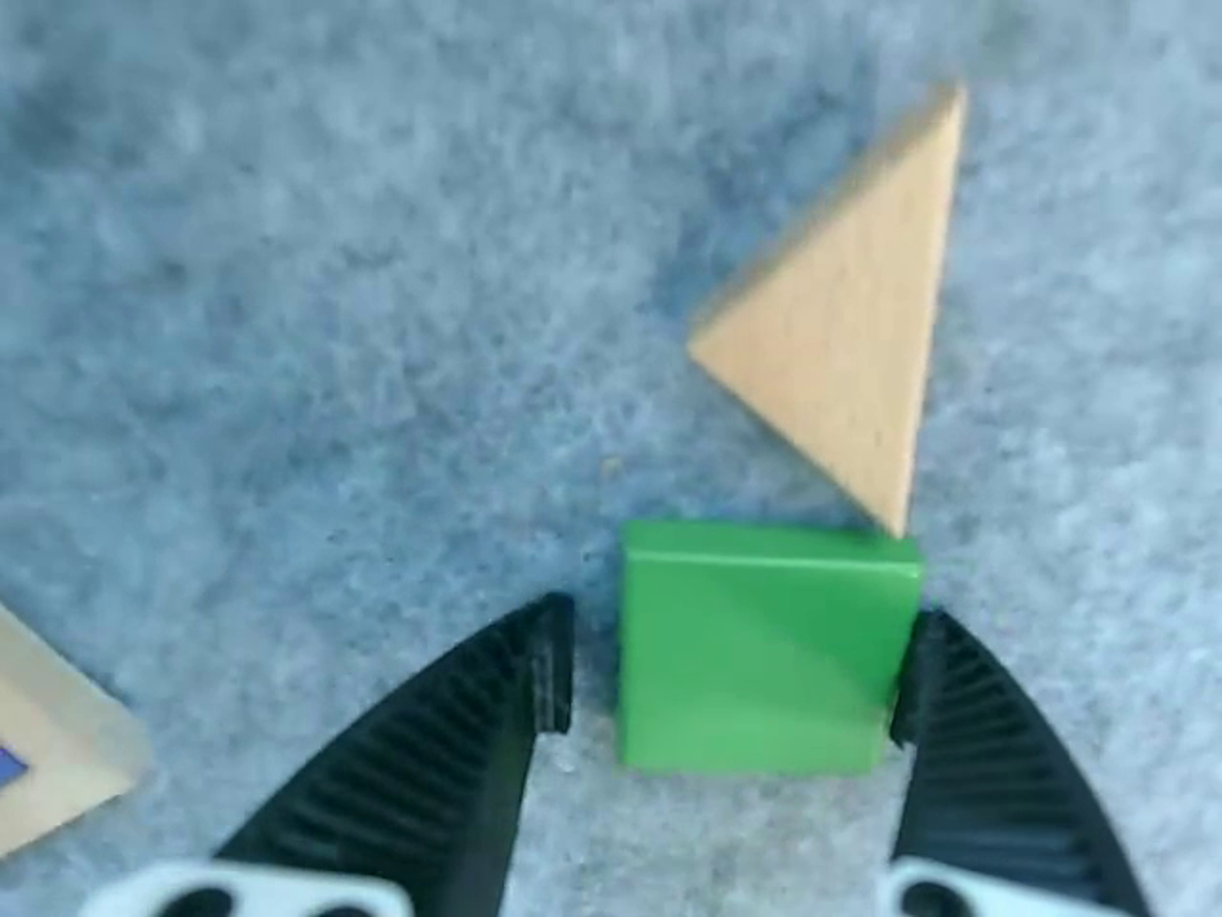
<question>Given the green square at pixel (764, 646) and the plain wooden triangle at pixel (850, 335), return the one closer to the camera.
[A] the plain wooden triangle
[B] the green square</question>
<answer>[A] the plain wooden triangle</answer>
